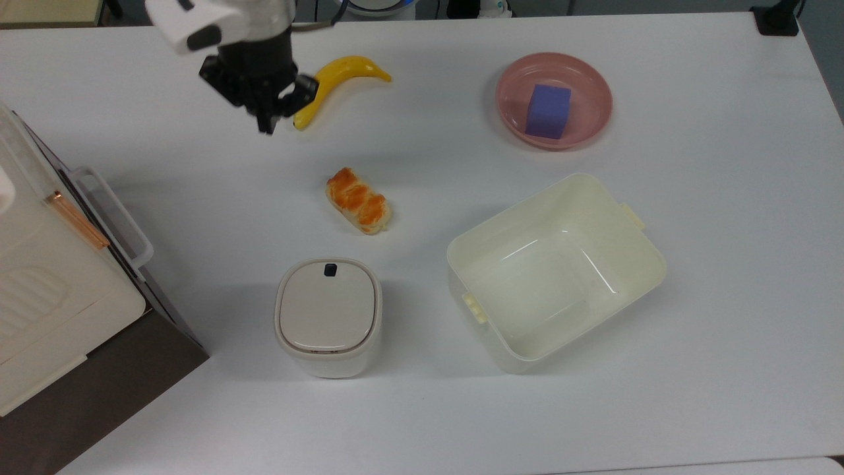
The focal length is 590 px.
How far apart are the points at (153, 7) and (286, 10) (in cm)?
11.2
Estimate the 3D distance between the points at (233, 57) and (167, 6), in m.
0.077
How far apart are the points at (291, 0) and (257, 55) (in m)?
0.064
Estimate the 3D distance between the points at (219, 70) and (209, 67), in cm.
1.1
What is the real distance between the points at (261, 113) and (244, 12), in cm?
18.8
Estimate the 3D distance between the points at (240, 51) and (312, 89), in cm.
9.9
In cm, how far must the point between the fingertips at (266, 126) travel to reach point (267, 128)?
1.6
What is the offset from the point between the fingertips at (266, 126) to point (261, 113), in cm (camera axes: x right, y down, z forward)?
0.2, -1.0, -3.1
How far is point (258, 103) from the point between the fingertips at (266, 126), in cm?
4.6
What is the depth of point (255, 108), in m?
0.670
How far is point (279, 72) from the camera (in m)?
0.614
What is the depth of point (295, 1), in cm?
54.6
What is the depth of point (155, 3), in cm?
50.9
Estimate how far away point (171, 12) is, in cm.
50.4
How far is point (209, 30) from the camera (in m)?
0.508
